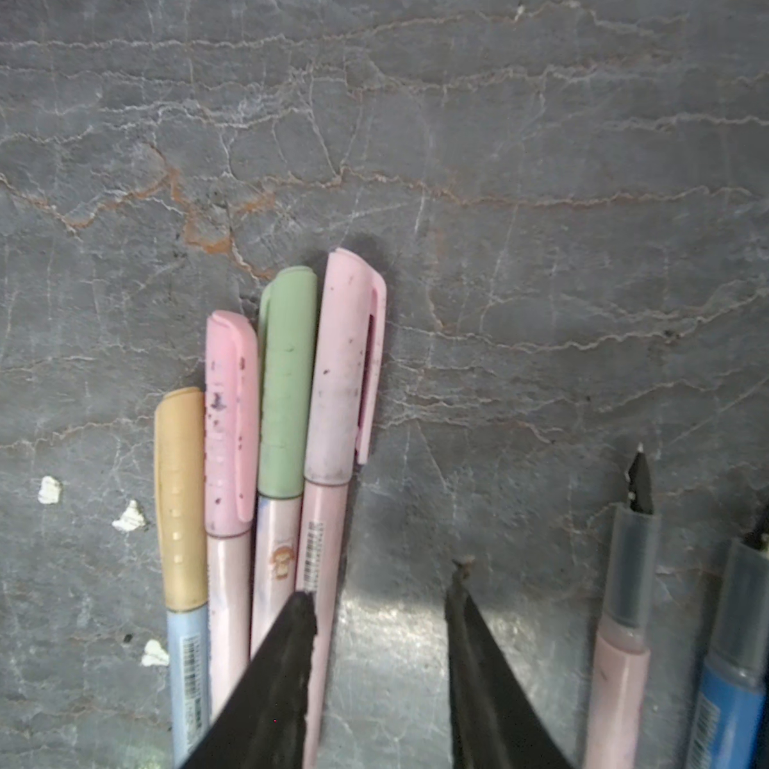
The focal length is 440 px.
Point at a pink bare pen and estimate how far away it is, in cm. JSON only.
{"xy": [348, 332], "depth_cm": 11.3}
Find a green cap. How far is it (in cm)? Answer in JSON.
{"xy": [289, 297], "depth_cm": 11.5}
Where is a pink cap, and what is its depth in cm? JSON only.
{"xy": [233, 366], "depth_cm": 11.7}
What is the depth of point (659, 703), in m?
0.115
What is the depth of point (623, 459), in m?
0.115
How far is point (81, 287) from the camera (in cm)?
13.8
